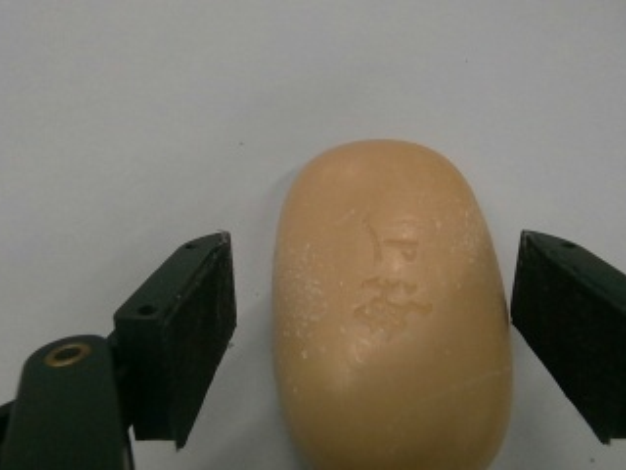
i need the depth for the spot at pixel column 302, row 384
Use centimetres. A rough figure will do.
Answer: 9 cm
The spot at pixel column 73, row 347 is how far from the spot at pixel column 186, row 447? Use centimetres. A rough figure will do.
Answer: 6 cm
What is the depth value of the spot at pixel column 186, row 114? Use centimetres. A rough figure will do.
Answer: 16 cm
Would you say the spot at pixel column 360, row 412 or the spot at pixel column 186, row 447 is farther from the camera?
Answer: the spot at pixel column 186, row 447
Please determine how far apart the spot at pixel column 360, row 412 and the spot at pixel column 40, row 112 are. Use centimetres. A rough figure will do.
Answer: 16 cm
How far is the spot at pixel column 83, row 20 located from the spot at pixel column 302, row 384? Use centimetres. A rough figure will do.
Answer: 18 cm
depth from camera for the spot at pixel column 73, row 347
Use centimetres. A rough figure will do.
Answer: 7 cm
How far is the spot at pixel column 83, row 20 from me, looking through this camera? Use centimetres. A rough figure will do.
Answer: 18 cm
